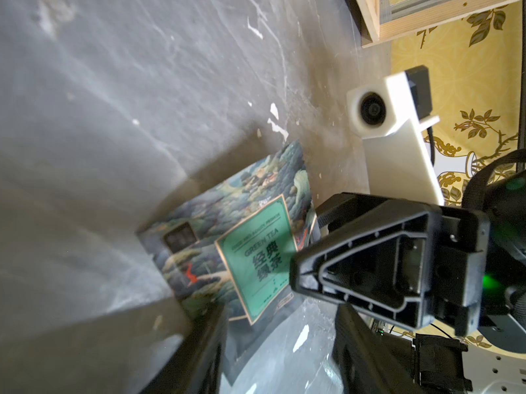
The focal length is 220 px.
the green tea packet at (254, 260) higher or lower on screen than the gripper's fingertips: Higher
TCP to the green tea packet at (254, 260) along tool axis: 2cm
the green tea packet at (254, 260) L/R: Left
